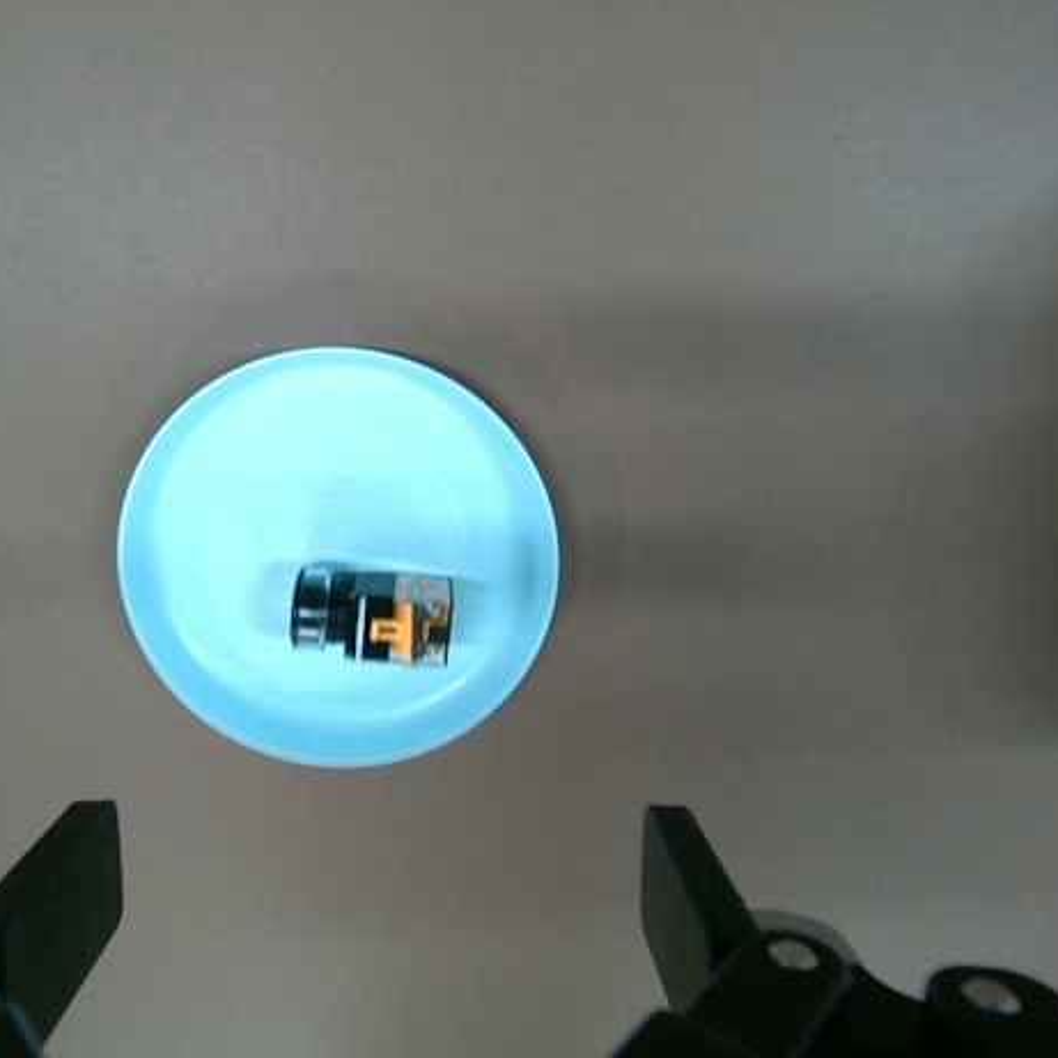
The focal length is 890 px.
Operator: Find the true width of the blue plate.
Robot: 18.6 cm.
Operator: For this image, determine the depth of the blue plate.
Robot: 37.7 cm.
